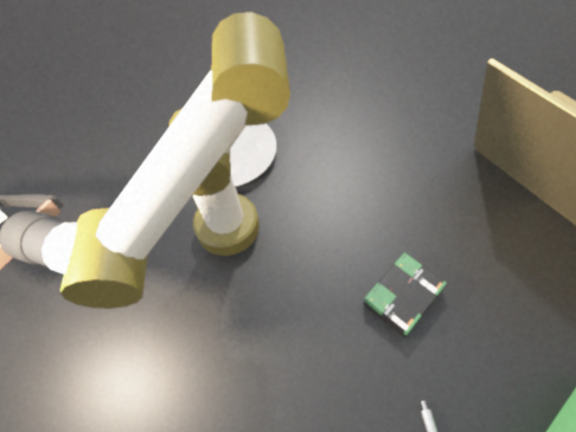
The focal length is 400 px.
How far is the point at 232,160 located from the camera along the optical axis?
0.73m

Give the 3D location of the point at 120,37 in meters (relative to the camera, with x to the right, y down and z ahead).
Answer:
(-0.398, -0.428, 0.974)

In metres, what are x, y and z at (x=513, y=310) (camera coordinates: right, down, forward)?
(0.318, 0.133, 0.549)

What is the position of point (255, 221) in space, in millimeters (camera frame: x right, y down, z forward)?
(-49, 9, 623)

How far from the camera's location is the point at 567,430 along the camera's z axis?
0.42 meters

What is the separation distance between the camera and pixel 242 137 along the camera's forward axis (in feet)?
2.50

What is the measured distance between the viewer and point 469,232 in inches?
24.42

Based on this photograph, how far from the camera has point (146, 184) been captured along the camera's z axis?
0.40 m

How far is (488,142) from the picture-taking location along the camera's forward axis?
65.5 centimetres

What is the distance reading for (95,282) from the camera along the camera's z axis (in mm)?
399

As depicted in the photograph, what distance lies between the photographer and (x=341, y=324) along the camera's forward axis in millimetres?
558

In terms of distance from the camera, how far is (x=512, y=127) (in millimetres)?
570

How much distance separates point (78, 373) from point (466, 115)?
772 mm
